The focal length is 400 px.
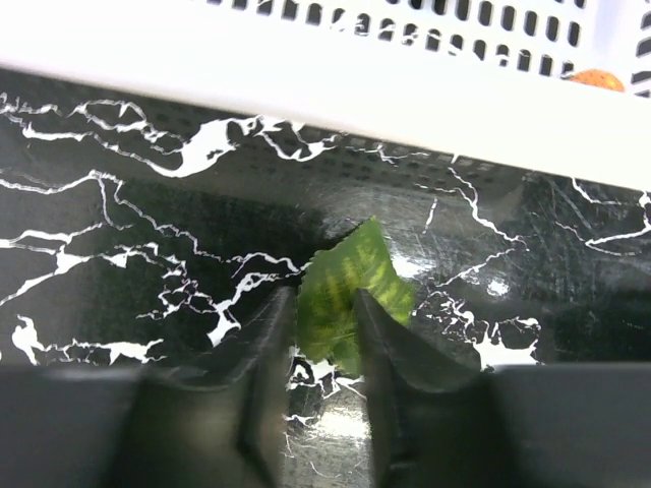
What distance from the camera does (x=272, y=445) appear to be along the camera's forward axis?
87 mm

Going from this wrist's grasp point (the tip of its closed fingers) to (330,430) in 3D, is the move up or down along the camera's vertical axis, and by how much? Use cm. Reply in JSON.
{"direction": "down", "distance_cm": 5.7}

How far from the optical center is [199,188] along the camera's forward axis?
0.158 metres

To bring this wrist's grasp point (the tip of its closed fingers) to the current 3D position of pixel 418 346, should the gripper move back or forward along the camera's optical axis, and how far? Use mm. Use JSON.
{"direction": "back", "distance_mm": 57}

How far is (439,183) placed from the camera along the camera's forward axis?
6.51 inches

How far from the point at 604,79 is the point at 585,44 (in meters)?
0.018

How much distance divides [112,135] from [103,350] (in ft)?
0.279

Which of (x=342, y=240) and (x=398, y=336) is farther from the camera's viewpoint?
(x=342, y=240)

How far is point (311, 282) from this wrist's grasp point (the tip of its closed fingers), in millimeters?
8

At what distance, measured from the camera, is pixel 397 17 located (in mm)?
159

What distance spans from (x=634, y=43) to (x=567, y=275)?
0.307 ft

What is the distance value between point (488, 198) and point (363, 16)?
0.090m

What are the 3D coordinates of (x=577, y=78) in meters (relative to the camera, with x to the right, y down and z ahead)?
(0.101, -0.069, 0.161)

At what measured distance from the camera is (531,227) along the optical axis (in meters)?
0.169

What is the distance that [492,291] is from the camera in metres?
0.169

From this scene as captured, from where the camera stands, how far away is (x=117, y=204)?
156 millimetres

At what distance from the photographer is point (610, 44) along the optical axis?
0.158 m

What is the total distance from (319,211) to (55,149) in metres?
0.106

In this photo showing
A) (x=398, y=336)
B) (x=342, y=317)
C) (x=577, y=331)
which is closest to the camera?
(x=398, y=336)

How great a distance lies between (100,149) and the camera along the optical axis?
0.508ft

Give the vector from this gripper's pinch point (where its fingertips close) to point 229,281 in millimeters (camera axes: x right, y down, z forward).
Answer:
(-38, -6, 11)

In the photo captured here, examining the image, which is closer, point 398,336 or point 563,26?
point 398,336

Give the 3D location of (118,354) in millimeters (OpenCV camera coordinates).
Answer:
(-84, 42, 158)

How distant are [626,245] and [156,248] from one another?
200 mm

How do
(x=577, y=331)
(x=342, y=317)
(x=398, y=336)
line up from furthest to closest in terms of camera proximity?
(x=577, y=331)
(x=342, y=317)
(x=398, y=336)

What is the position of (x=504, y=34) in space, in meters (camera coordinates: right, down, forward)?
(0.071, -0.088, 0.161)
